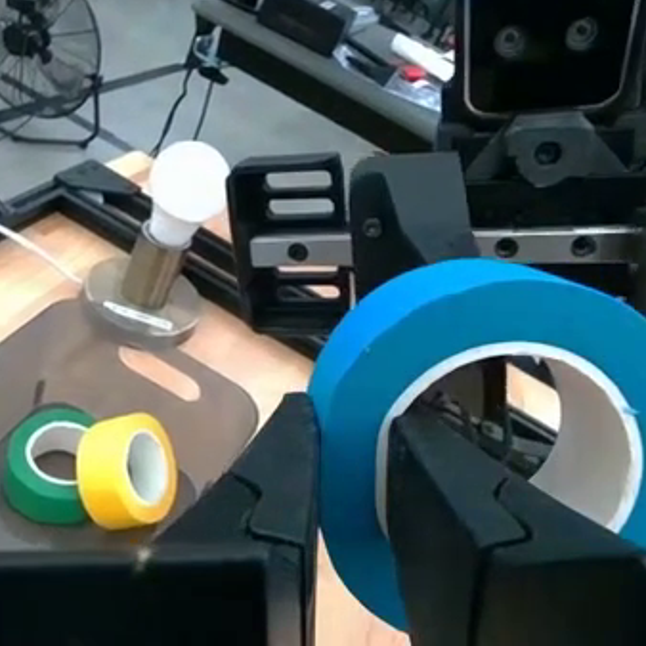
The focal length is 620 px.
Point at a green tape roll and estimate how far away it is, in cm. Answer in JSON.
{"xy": [43, 495], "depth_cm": 32.1}
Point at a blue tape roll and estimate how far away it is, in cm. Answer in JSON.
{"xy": [463, 304], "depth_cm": 9.4}
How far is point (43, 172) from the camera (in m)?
2.149
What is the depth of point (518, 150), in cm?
16.9
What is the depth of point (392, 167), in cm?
15.9
